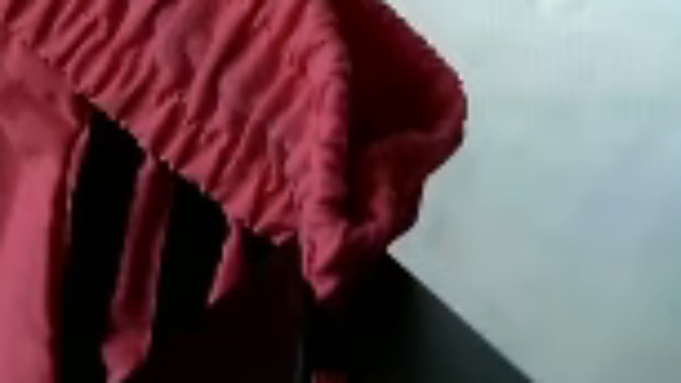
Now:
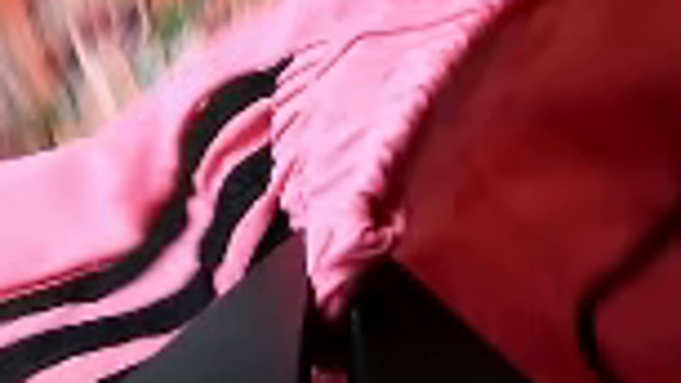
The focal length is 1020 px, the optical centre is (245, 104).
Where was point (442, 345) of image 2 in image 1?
on the gripper
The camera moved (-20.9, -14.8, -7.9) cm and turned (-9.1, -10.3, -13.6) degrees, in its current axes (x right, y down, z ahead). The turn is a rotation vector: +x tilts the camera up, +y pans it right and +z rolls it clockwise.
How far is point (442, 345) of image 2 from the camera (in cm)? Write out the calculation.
Match in image 1: it moves with the camera, so can't triangulate
Depth by eye ≈ 12.1 cm
